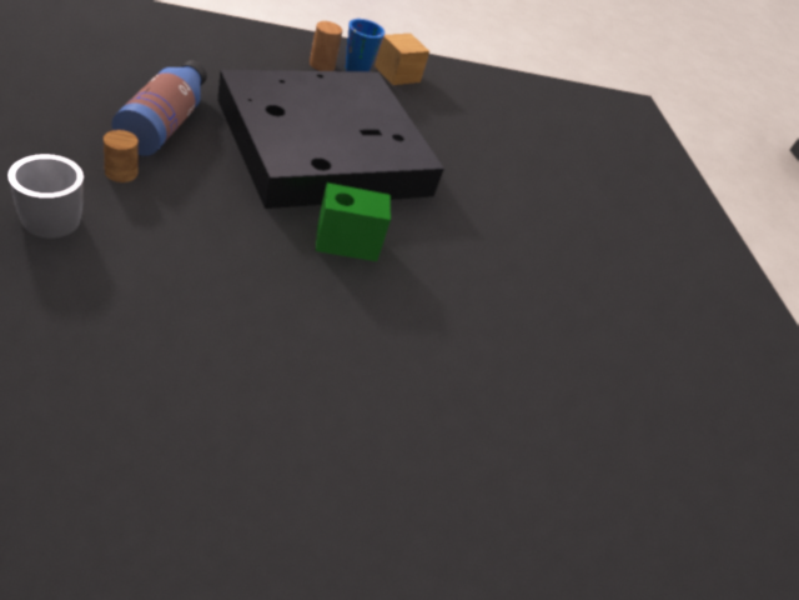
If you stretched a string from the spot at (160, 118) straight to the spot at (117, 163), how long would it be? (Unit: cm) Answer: 7.0 cm.
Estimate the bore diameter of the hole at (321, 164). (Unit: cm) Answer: 2.3 cm.
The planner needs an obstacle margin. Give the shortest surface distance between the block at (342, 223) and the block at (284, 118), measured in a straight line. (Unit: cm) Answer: 3.2 cm.
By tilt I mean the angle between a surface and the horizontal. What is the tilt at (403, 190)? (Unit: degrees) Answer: 90°.
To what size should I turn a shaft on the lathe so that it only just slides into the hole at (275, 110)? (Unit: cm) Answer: 2.3 cm.
